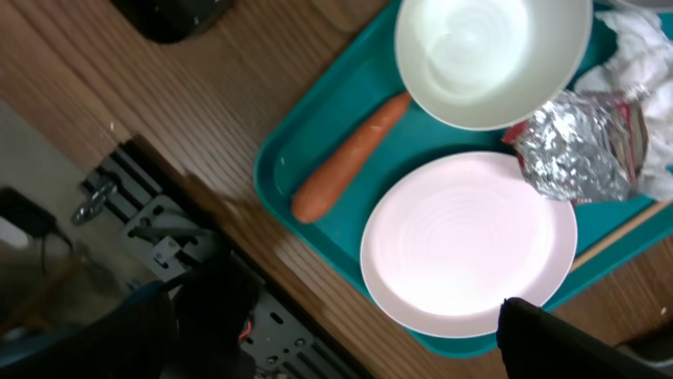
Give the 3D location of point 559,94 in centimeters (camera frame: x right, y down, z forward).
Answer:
(15.1, -6.5, 22.9)

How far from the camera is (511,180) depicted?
0.289 m

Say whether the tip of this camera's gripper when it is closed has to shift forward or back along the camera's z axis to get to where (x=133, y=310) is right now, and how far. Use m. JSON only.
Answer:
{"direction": "back", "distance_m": 0.017}

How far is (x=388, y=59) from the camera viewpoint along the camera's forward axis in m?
0.263

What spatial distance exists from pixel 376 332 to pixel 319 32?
0.968 ft

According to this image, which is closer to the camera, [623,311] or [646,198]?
[646,198]

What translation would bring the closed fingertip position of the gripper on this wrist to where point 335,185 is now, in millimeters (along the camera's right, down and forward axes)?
(0, -37, 180)

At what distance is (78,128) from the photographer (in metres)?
0.294

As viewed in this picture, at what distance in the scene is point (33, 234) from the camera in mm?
1222

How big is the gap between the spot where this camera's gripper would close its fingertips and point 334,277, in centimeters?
25.0

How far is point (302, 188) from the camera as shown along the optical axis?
0.918 ft

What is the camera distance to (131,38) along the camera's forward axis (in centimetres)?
26.7

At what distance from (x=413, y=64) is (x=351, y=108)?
0.059 m

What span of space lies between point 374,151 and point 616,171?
0.560ft

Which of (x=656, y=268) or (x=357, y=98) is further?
(x=656, y=268)

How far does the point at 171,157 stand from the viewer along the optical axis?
11.82 inches

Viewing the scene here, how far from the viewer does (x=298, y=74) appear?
0.273 metres

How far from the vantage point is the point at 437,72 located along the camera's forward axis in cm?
26.3

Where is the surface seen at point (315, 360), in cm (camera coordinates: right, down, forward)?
(-2.2, 17.6, 35.3)

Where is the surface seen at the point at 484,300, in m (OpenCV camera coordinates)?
(0.145, 0.109, 0.336)

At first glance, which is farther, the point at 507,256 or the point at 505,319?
the point at 507,256

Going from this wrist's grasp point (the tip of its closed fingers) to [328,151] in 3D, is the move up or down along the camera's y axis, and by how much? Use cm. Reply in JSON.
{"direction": "up", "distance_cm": 6.7}

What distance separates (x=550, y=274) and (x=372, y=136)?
0.686ft

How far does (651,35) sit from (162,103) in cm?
36.7

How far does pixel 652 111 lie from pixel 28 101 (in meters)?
0.492

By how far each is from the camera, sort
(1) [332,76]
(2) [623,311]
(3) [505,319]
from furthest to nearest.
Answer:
(2) [623,311], (1) [332,76], (3) [505,319]

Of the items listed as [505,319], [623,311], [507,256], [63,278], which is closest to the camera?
[505,319]
